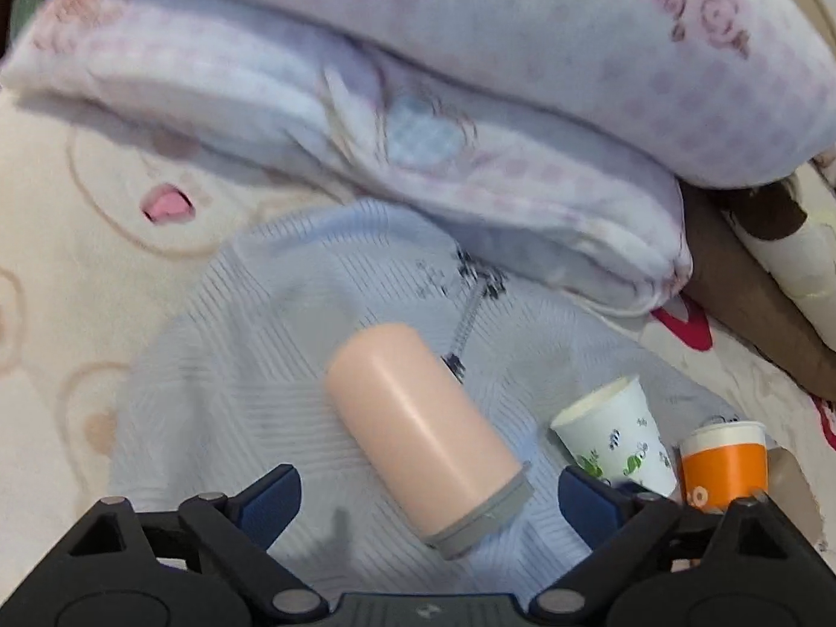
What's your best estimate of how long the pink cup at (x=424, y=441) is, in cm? 11.6 centimetres
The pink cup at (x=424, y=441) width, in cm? 5.7 centimetres
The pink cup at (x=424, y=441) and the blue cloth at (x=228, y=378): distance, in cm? 11.3 centimetres
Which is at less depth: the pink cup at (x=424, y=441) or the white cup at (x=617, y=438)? the pink cup
